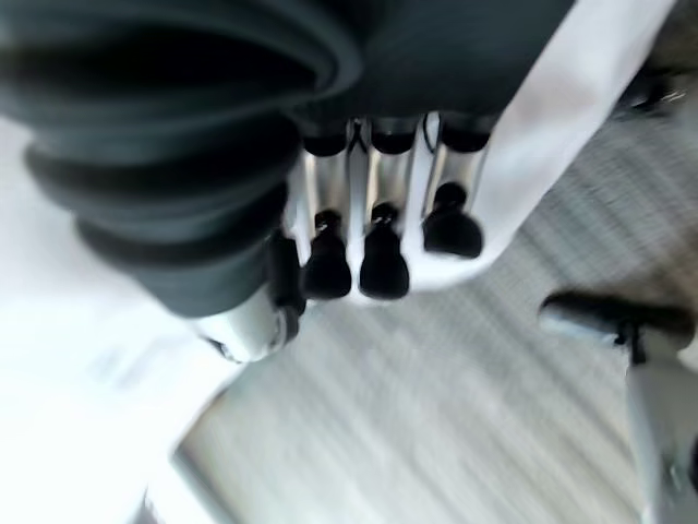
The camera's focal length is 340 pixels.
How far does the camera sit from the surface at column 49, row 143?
About 6.6 centimetres.
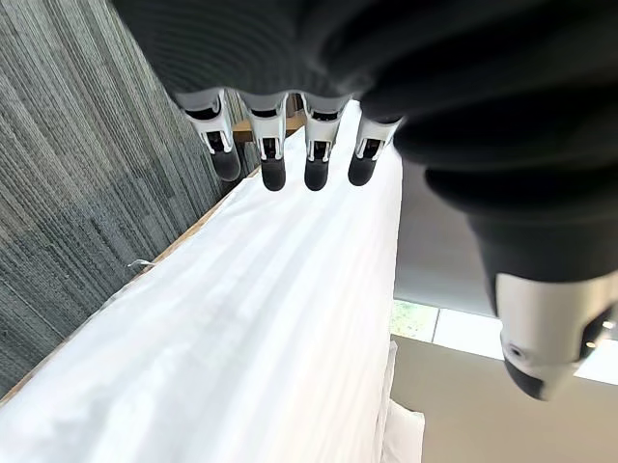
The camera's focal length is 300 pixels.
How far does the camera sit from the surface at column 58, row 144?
About 51.6 centimetres.
